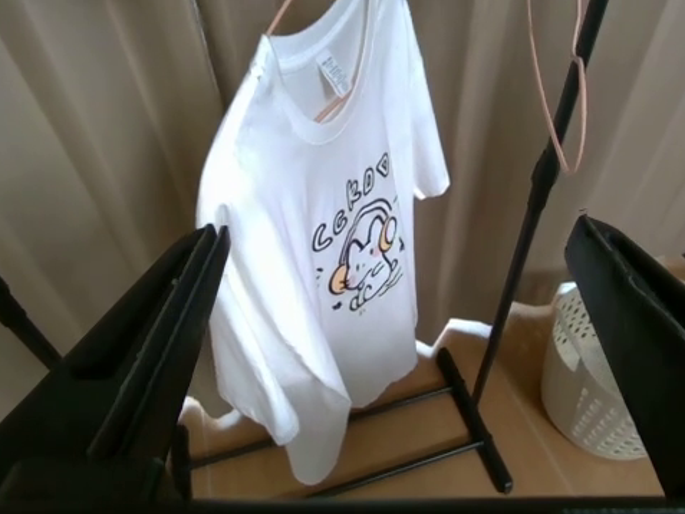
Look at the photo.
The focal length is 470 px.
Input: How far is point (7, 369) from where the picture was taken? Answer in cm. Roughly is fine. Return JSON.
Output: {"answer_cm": 101}
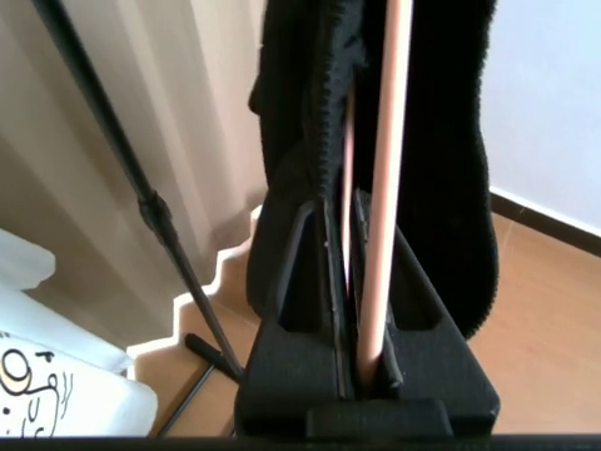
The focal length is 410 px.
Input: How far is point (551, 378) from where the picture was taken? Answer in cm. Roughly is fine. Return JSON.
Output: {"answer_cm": 115}
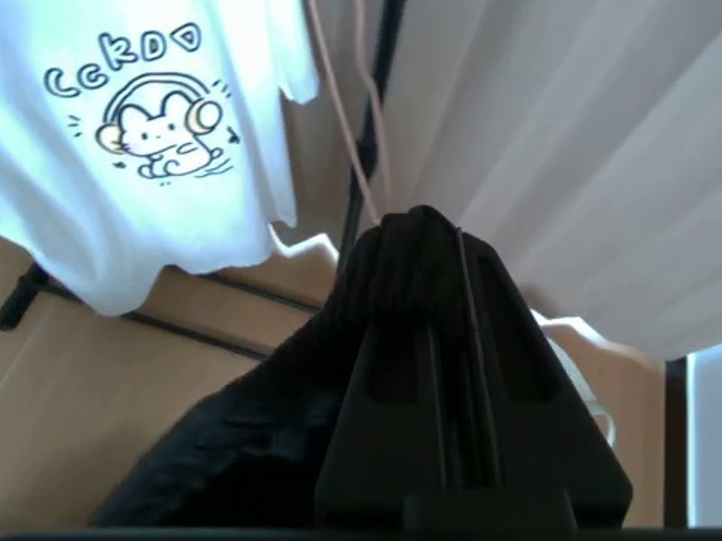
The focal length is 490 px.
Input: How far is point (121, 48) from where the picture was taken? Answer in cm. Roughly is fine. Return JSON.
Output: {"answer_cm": 55}
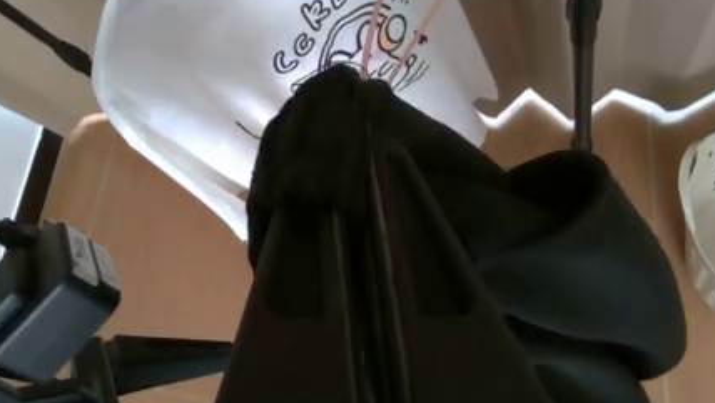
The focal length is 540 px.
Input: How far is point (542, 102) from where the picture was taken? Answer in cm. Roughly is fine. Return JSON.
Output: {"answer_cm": 139}
